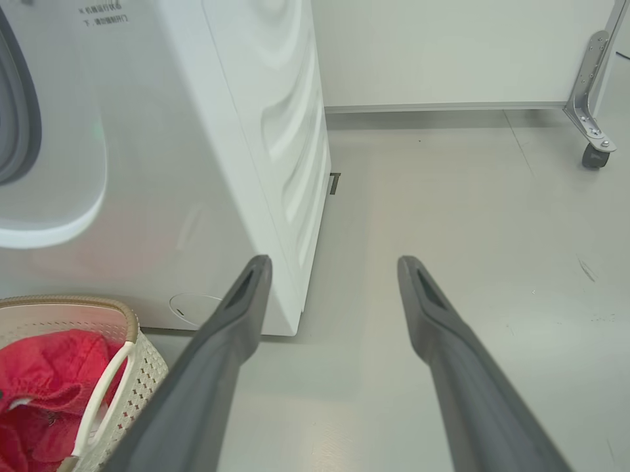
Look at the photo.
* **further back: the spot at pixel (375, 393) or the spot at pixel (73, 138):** spot at pixel (375, 393)
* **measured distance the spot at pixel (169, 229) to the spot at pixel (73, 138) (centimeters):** 10.2
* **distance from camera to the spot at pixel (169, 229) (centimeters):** 29.4
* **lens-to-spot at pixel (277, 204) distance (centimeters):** 35.0
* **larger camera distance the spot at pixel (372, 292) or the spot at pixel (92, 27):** spot at pixel (372, 292)
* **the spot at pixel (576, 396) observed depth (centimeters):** 37.4
